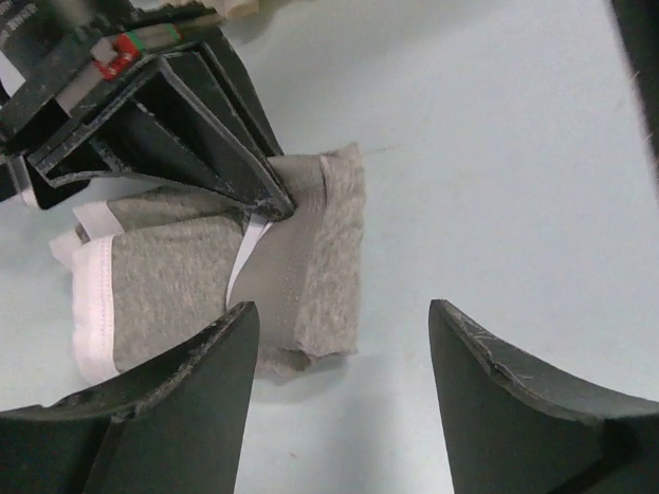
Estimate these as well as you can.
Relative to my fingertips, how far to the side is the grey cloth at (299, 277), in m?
Left 0.019 m.
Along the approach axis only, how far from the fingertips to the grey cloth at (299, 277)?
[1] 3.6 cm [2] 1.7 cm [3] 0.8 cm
1
